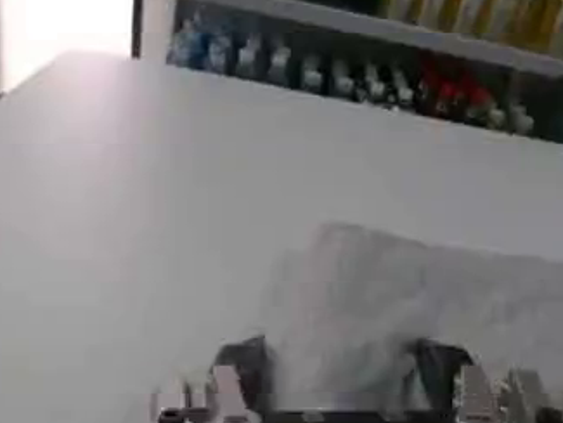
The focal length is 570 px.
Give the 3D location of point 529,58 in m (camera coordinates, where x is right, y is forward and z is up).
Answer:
(0.535, 1.209, 0.330)

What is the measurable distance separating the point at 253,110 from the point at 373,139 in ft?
0.320

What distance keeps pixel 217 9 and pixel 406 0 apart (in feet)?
1.622

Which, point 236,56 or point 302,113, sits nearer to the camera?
point 302,113

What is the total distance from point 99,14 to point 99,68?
61.05 inches

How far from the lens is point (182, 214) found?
1.031 feet

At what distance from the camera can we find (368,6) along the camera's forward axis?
3.961ft

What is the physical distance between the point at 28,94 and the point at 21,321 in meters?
0.230

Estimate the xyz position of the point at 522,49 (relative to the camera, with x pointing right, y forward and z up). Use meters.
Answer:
(0.529, 1.232, 0.355)

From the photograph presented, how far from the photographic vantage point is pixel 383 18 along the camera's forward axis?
3.939ft

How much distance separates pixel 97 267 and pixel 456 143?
1.069ft

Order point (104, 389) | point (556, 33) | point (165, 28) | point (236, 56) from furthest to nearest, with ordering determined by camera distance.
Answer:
point (165, 28)
point (236, 56)
point (556, 33)
point (104, 389)

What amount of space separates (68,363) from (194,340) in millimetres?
48

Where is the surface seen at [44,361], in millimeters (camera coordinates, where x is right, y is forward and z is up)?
(-87, 212, -55)

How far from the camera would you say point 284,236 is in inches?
12.29

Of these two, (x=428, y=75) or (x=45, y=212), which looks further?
(x=428, y=75)

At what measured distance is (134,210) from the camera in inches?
12.10

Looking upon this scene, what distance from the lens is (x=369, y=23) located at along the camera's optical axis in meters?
1.188

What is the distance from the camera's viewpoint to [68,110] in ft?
1.303

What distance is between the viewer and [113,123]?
1.285ft

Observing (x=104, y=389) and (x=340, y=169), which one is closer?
(x=104, y=389)

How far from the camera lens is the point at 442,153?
17.86 inches

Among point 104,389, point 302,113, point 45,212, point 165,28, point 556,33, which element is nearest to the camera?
point 104,389
